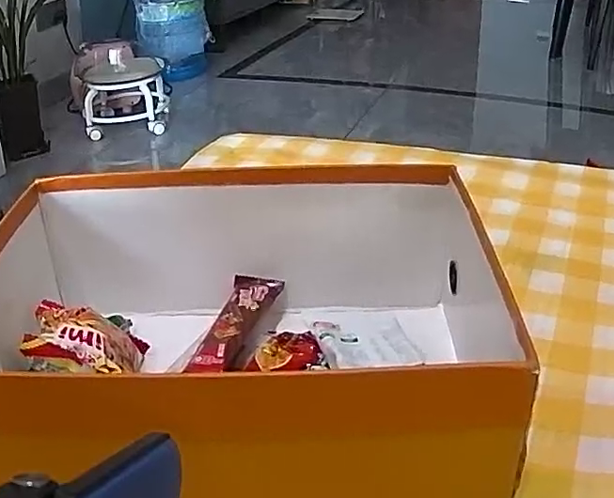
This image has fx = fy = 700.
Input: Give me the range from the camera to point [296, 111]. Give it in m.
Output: 2.183 m.
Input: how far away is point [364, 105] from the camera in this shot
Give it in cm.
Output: I'd say 222.0 cm.
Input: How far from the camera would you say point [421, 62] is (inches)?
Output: About 106.5 in.
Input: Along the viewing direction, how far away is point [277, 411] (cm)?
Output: The camera is 28.6 cm from point [277, 411].
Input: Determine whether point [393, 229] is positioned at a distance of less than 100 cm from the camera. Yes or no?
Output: yes
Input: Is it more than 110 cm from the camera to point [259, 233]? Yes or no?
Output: no
